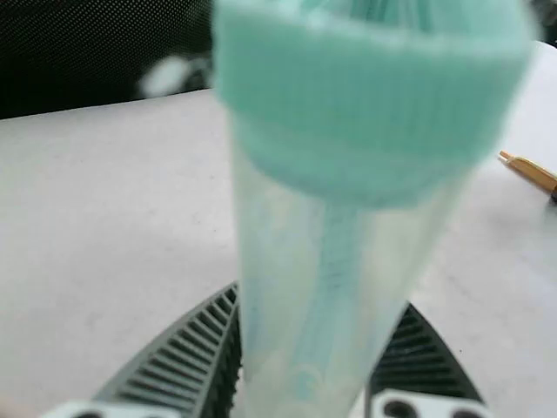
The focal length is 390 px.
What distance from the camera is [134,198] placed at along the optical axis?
1.054ft

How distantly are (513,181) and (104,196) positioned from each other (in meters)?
0.347

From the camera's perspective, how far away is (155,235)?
29.5 centimetres

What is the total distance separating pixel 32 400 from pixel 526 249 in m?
0.334

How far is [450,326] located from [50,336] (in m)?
0.246

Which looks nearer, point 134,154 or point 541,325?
point 541,325

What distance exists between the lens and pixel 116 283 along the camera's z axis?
266mm

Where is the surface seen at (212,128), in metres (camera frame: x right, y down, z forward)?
(-0.065, -0.082, 0.391)

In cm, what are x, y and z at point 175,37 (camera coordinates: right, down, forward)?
(-11.4, -19.4, 44.0)

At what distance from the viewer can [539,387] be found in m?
0.221

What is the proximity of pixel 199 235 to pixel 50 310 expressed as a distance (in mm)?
107

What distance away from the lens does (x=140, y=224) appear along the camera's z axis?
0.303 metres

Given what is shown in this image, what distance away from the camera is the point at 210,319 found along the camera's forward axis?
10.6 cm

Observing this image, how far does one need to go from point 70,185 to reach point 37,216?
1.47 inches

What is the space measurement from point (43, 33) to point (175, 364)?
0.418 metres

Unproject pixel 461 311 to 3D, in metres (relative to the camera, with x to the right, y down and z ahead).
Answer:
(0.118, 0.064, 0.254)

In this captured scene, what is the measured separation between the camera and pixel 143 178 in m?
0.338

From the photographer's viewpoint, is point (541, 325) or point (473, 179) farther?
point (473, 179)

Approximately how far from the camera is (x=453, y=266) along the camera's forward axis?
0.917 ft

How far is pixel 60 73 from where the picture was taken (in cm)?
42.2
